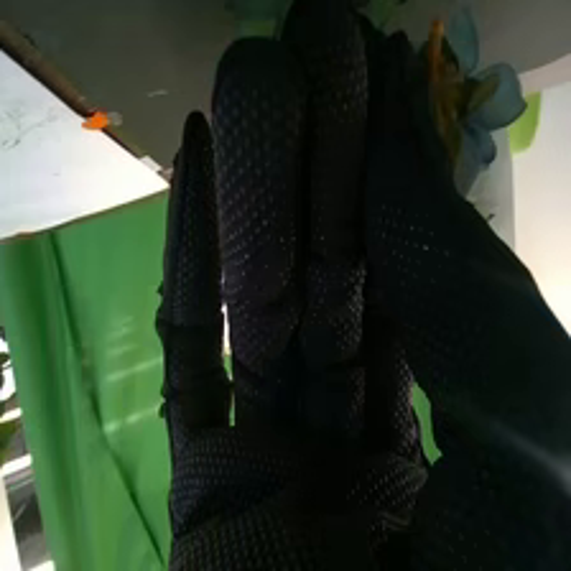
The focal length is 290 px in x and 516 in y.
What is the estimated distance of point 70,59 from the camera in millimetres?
93

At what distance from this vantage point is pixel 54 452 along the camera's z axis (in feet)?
3.589

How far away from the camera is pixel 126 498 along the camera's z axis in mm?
1171

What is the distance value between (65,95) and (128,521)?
134.8cm

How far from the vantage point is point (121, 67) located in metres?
0.102

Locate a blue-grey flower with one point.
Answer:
(490,113)

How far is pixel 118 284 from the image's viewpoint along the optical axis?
3.637 ft

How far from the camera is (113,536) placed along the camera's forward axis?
116.8cm

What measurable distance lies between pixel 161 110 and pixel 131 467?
1.270 metres

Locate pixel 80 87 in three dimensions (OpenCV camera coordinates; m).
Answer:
(-0.079, -0.042, 0.109)

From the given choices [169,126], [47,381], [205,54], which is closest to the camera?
[205,54]

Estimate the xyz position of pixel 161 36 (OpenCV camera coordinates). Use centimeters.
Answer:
(-4.1, -4.5, 9.2)

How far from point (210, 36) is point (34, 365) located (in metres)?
1.341

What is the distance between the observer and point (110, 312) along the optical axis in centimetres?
111.1

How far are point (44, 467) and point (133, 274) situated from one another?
53.0cm

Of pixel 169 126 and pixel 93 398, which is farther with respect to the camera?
pixel 93 398

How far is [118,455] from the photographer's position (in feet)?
3.786

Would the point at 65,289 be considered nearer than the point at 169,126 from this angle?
No
